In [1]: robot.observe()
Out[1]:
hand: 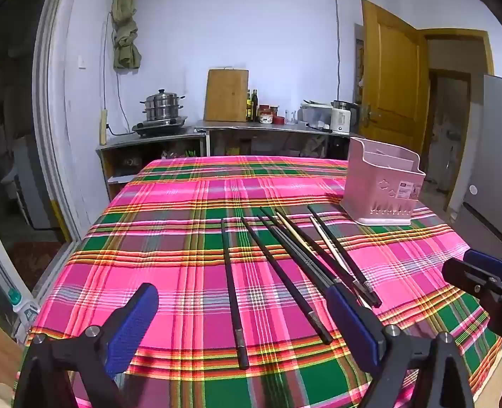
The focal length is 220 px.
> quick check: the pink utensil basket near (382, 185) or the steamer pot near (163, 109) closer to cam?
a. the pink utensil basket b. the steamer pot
a
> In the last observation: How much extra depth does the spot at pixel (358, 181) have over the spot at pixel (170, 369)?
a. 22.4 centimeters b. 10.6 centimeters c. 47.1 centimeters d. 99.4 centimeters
a
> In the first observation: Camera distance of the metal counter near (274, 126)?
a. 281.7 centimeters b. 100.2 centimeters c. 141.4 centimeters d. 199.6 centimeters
c
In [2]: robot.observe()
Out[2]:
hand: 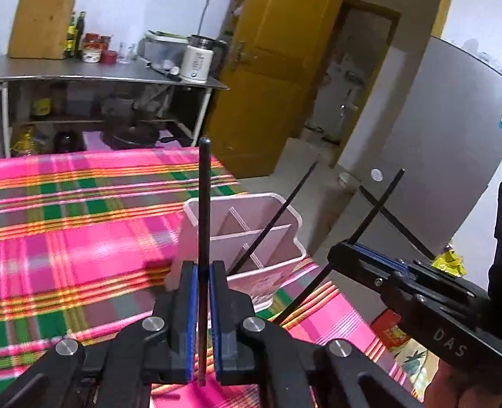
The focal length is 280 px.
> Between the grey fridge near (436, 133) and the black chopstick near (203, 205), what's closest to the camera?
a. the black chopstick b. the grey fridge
a
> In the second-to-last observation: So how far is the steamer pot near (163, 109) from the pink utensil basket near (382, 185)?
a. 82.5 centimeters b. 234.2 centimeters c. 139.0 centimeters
c
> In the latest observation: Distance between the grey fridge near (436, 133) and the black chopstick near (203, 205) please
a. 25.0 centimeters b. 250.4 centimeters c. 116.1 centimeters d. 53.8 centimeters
c
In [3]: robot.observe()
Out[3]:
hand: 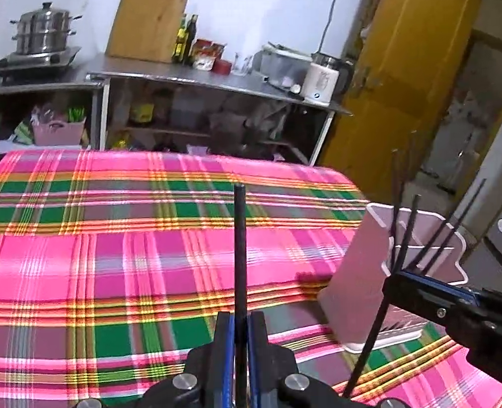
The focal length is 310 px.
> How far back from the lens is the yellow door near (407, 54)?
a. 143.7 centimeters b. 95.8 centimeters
a
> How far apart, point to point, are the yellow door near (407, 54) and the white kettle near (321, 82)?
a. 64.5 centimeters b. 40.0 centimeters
a
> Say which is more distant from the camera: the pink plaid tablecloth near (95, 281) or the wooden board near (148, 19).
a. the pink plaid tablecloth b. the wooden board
b
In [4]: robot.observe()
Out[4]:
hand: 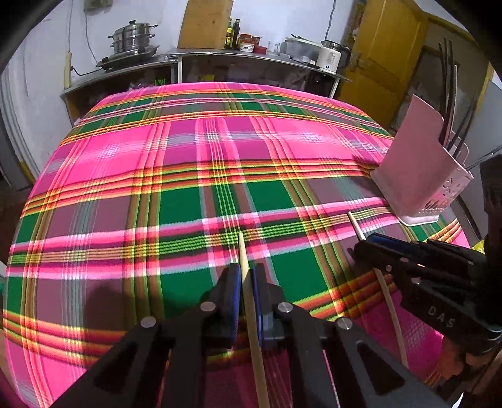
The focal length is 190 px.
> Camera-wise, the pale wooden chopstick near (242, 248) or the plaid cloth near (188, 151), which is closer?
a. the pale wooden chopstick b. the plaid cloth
a
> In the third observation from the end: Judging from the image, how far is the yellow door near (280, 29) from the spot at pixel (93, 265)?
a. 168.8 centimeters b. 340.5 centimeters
a
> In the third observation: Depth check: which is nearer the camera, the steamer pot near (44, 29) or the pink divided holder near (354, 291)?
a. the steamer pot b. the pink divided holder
b
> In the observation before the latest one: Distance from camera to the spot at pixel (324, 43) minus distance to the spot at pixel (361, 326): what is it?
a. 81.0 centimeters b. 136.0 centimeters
b
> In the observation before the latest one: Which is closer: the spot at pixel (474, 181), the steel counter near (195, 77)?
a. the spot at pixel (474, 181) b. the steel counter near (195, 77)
b
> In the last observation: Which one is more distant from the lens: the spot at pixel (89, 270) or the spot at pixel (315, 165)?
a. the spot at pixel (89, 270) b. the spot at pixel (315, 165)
b
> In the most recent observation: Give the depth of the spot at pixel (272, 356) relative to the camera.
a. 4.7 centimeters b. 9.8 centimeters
b
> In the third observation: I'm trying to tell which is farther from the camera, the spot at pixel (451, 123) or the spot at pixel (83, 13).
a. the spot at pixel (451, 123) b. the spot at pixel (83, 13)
a
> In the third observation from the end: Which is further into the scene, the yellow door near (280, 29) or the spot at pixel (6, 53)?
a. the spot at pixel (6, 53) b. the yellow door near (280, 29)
b
